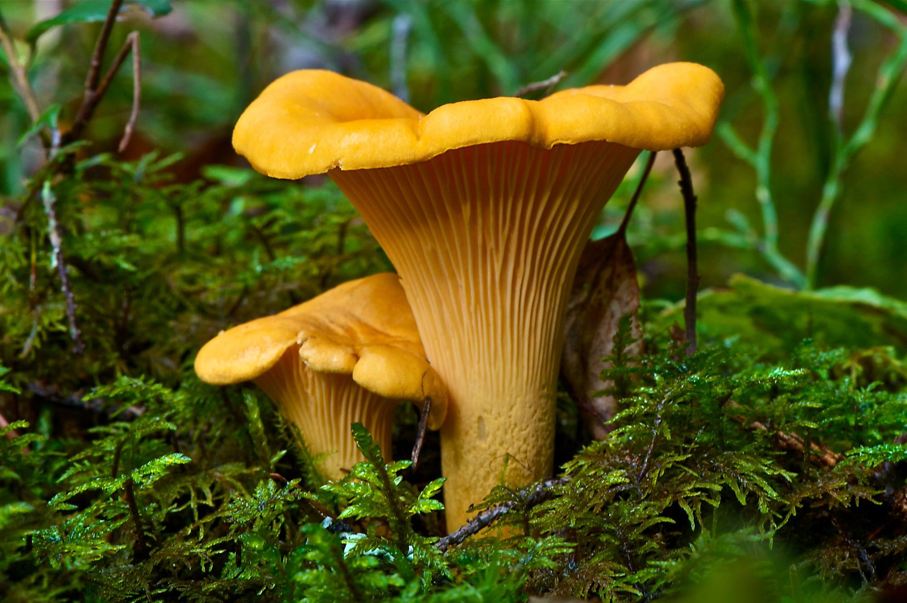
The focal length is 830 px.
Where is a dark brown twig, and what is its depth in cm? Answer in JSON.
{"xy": [690, 249], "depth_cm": 14.0}
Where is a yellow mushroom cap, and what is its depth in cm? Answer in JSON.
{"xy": [411, 135], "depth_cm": 10.3}
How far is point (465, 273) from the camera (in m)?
0.126
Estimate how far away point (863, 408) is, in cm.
13.6
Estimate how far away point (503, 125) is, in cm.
10.1
